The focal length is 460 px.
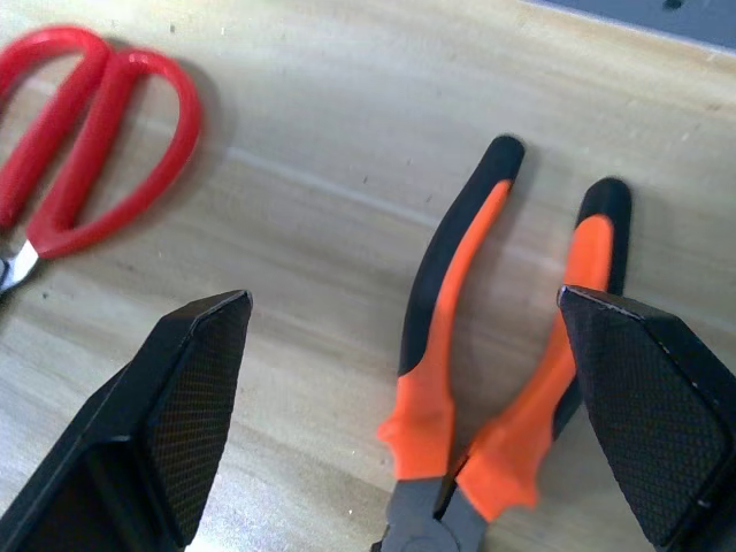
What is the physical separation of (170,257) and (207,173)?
0.034m

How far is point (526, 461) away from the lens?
11.8 centimetres

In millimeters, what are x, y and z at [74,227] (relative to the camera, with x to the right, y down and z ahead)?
(-105, -18, 162)

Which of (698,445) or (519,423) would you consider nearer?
(698,445)

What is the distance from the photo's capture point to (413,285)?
0.137m

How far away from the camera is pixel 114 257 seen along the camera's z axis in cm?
15.8

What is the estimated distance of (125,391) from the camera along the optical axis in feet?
0.203

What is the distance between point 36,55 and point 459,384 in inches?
8.29

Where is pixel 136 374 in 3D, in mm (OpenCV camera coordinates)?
(-32, 14, 64)

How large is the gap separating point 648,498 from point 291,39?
7.21 inches

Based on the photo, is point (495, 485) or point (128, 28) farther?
point (128, 28)

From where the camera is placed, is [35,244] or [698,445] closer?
[698,445]

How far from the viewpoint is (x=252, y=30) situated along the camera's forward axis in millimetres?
180

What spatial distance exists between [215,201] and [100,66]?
0.252 ft

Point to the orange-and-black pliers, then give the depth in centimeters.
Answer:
[423,416], 12.4 centimeters

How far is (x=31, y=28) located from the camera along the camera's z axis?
0.615 ft

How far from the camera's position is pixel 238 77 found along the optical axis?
0.571ft

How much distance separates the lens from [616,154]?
15.4cm
